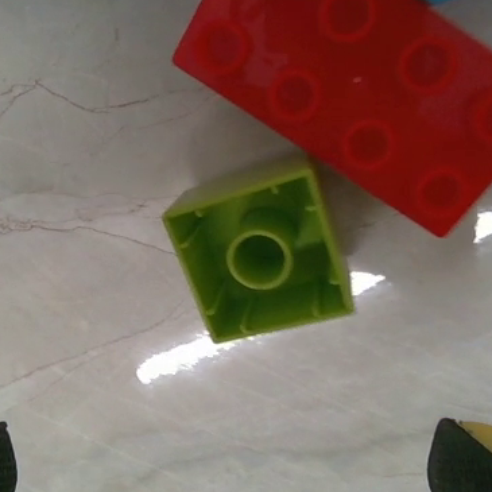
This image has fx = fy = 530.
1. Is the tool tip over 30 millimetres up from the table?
yes
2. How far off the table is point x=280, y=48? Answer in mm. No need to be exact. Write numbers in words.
twenty millimetres
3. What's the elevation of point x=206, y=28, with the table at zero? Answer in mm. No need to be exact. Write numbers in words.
eighteen millimetres
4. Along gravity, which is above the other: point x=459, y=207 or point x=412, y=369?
point x=459, y=207
